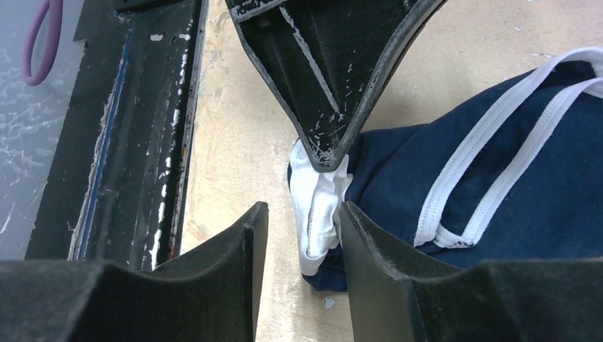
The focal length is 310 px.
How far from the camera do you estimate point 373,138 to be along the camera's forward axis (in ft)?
0.545

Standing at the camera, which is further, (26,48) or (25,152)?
(26,48)

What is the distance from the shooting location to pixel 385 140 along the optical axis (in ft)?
0.537

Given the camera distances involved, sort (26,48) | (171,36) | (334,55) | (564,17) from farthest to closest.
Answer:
(26,48), (171,36), (564,17), (334,55)

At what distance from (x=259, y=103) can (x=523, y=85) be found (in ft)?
0.501

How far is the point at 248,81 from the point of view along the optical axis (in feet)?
0.734

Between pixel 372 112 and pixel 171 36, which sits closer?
pixel 372 112

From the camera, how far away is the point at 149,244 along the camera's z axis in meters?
0.201

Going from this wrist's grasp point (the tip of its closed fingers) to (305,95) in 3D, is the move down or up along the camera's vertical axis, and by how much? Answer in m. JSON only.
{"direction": "up", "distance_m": 0.050}

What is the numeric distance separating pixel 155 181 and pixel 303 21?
160 millimetres

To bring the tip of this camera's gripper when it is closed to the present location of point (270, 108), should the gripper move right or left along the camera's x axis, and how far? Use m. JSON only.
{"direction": "left", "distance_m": 0.023}

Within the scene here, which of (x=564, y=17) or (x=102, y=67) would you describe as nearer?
(x=564, y=17)

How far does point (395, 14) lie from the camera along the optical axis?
101 millimetres

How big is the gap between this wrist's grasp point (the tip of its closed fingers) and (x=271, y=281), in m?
0.054

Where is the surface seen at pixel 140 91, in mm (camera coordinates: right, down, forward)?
(-134, -68, 246)

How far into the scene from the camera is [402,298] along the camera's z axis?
0.050m

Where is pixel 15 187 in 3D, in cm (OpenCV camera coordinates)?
(-23.8, 0.9, 24.8)

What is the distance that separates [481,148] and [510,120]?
21 millimetres

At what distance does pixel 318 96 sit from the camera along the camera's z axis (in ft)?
0.431

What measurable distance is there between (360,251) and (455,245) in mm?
71

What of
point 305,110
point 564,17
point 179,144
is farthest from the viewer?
point 179,144

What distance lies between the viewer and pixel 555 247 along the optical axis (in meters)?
0.129

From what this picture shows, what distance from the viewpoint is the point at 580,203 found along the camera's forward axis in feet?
0.428

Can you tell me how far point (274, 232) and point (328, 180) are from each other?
0.165 ft

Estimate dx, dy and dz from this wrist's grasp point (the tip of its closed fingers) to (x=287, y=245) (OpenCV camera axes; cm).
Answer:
(-1.0, 2.5, 2.8)

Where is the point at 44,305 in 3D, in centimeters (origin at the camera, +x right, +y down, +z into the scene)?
(-2.7, 1.3, 3.2)

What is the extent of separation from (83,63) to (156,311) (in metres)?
0.315
